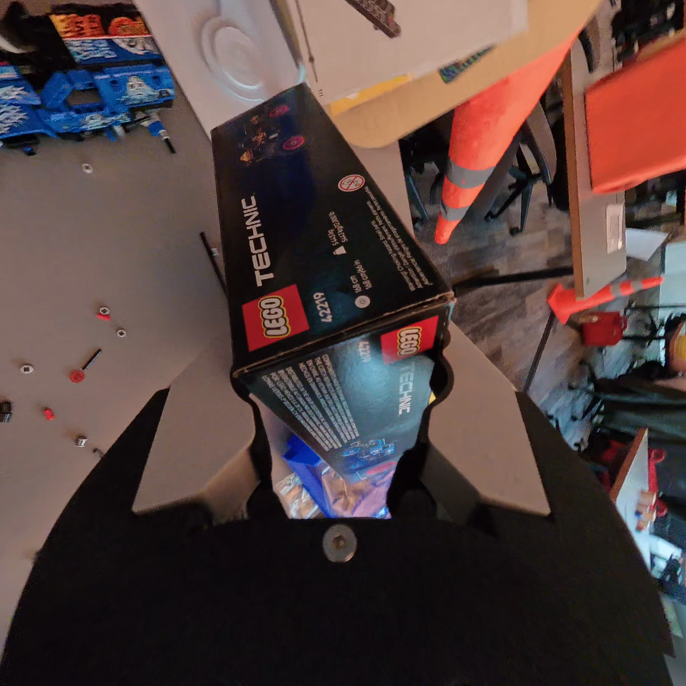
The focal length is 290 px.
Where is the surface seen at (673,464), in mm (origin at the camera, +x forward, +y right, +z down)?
(2168, 2474, 903)

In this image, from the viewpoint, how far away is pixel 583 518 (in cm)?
5.7

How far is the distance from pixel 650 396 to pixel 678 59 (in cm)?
273.2

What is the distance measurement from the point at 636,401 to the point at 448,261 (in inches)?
96.61

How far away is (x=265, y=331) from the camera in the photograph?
92 mm

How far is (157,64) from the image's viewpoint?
0.781 ft

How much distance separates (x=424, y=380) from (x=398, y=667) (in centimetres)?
9.5

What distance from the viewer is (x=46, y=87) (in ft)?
0.714

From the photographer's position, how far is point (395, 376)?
0.114m

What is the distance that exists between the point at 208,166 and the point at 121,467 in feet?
1.266

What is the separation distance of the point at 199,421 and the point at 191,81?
0.428m

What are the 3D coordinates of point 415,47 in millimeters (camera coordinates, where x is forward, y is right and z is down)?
(176, 45, -180)

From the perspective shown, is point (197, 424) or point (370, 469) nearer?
point (197, 424)

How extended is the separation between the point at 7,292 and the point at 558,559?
0.402 m

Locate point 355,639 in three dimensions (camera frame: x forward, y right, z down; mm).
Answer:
(40, 2, 40)

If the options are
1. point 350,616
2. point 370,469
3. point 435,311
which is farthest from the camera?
point 370,469

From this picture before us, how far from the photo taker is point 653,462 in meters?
2.086

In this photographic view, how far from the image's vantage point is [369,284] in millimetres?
93

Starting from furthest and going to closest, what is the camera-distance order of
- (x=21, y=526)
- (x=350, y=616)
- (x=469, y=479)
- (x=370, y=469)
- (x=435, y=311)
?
(x=21, y=526)
(x=370, y=469)
(x=435, y=311)
(x=469, y=479)
(x=350, y=616)

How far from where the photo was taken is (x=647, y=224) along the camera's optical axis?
3.003 metres

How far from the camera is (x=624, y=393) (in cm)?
278.3

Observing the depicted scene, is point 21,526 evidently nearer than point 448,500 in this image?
No

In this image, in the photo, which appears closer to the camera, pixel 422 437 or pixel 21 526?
pixel 422 437
